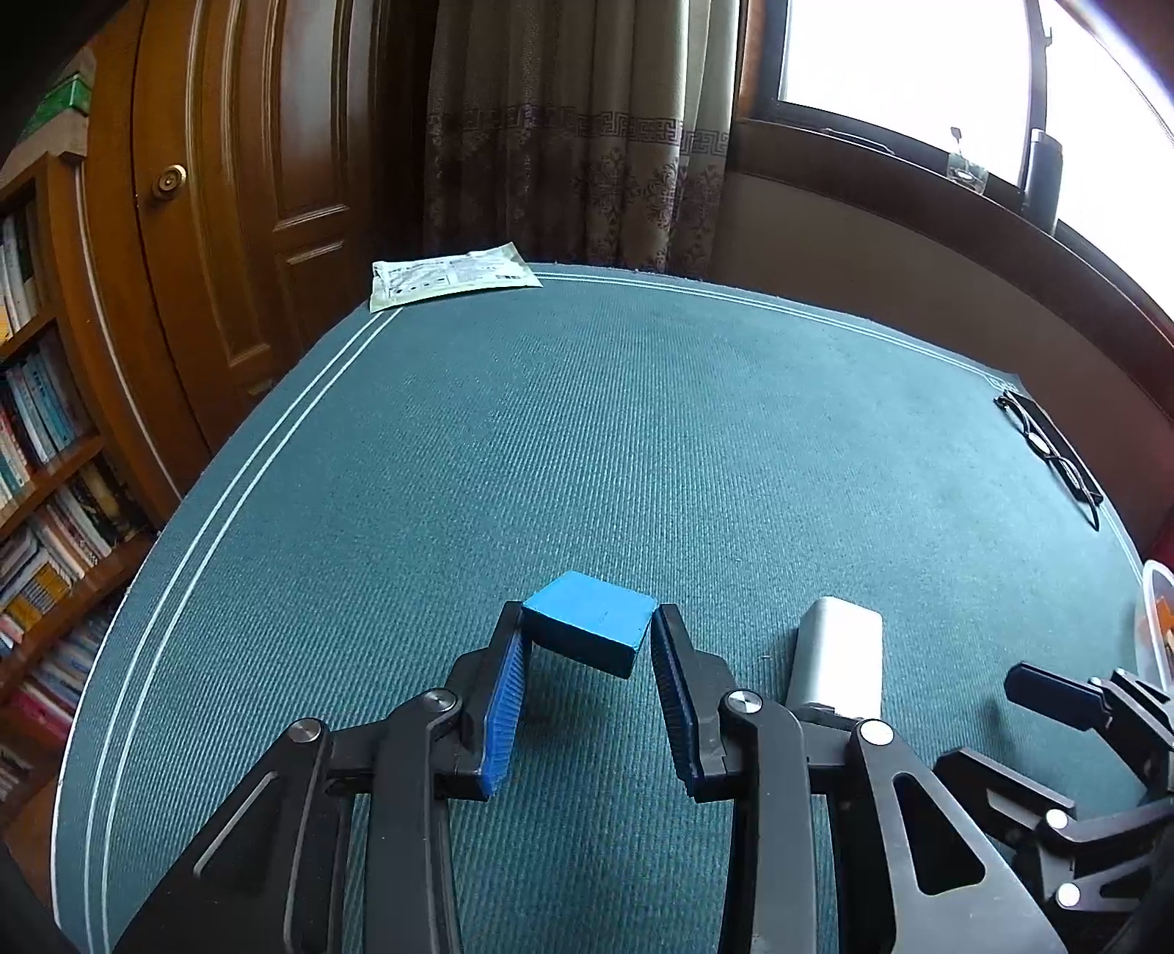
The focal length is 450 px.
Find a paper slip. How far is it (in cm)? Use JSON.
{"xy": [397, 282], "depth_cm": 34.1}
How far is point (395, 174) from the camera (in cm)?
76.4
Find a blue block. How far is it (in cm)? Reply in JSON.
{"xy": [588, 621], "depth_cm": 10.6}
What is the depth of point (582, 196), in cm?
69.8
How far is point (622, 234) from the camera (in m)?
0.708
